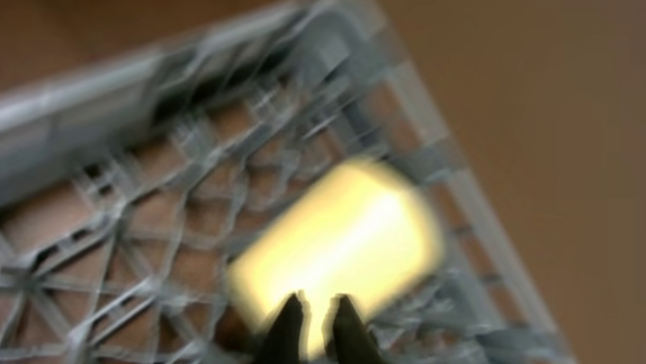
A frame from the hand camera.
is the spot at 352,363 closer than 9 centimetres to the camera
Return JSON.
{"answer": true}
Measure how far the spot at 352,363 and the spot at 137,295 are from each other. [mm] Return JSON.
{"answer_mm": 225}
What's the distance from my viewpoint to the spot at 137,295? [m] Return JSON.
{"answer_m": 0.241}
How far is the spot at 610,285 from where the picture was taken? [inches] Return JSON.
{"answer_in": 14.9}
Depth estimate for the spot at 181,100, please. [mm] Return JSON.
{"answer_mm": 256}
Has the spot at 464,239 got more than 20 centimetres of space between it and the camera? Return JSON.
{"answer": true}
